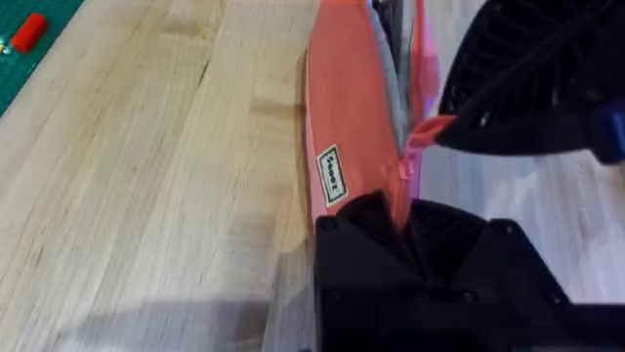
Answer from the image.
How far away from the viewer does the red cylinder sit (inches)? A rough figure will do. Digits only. 11
